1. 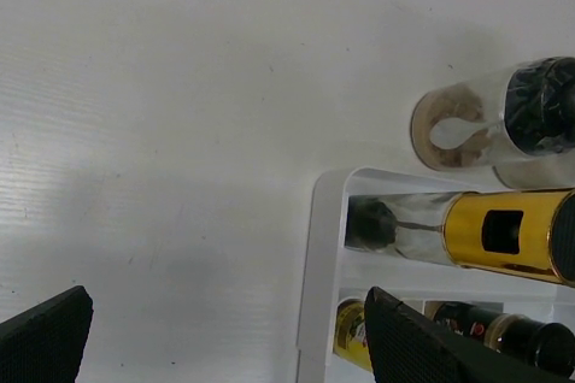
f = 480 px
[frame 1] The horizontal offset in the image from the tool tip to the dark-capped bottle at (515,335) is 180 mm right.
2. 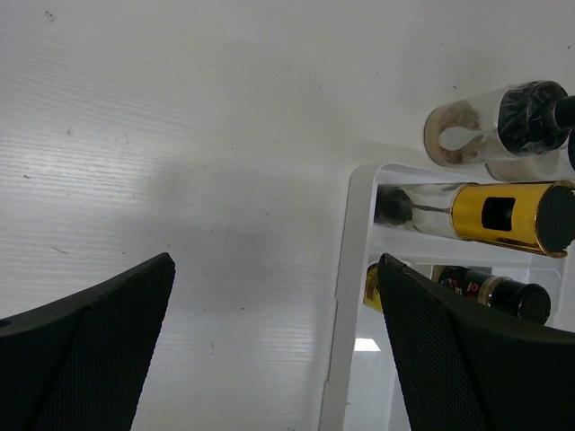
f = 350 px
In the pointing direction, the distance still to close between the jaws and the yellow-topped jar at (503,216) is 49 mm.
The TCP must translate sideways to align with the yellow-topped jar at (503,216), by 131 mm right.
